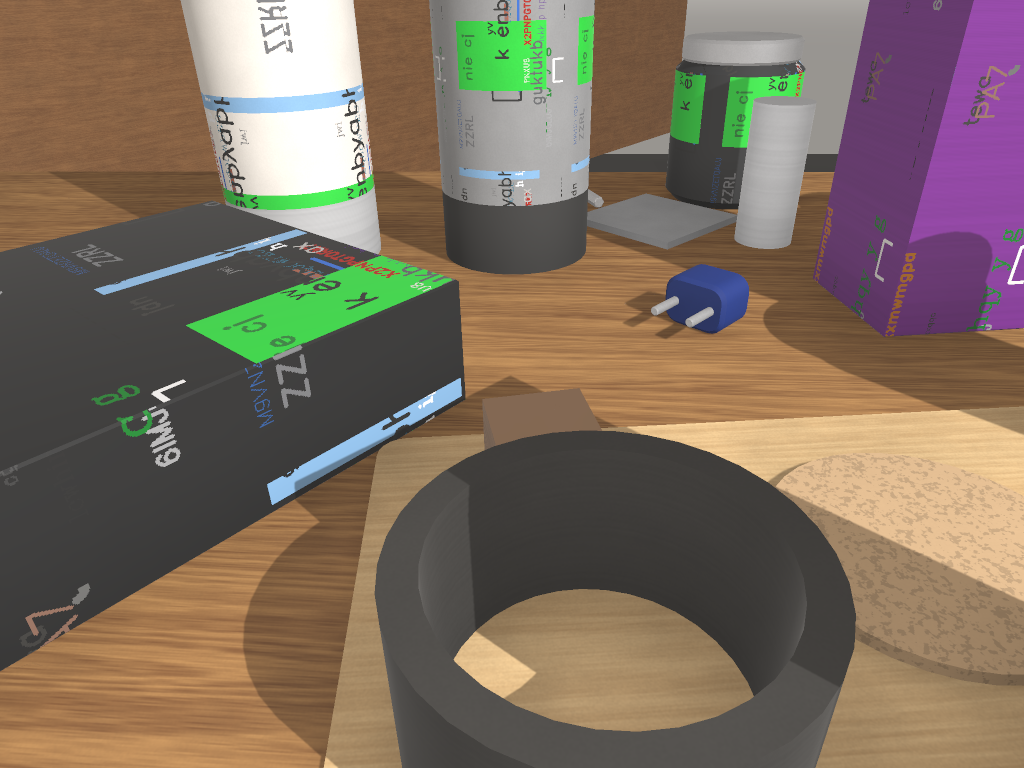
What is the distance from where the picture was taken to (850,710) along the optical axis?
16.8 centimetres

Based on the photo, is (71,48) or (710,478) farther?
(71,48)

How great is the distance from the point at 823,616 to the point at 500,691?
8.0cm

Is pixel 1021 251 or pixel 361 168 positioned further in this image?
pixel 361 168

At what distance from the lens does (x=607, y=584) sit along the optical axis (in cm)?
20.0

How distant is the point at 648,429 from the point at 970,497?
0.105m

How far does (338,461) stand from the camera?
0.821 feet

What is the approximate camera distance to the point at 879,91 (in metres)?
0.327

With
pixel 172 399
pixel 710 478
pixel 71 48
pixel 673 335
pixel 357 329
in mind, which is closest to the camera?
pixel 710 478

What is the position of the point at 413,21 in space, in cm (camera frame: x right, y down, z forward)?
(-42.0, -154.6, 305.7)

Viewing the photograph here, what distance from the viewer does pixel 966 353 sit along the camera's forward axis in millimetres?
322

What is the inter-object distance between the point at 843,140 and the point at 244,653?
0.350 meters

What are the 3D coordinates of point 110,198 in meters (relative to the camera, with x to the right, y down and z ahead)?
(-0.321, -0.148, 0.573)

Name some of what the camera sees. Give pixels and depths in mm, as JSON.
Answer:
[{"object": "jar", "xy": [724, 108], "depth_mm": 479}, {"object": "cylinder", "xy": [773, 170], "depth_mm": 421}]

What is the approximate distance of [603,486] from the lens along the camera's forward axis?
0.601 feet

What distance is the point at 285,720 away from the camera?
170mm

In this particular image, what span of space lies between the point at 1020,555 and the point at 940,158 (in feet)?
0.563

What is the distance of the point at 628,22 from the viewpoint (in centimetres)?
422.1
